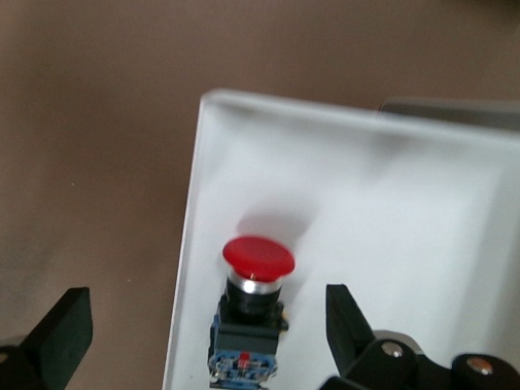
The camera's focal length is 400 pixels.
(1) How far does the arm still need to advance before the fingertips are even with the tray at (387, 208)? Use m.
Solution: 0.057 m
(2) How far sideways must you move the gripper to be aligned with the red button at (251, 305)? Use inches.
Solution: 0.8 in to the right
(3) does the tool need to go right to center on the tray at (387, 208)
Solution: yes
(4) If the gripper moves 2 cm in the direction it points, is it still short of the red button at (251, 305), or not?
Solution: yes
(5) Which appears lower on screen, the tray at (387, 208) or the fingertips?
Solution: the fingertips
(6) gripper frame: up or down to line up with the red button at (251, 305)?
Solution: down
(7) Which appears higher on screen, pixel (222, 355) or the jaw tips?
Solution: the jaw tips
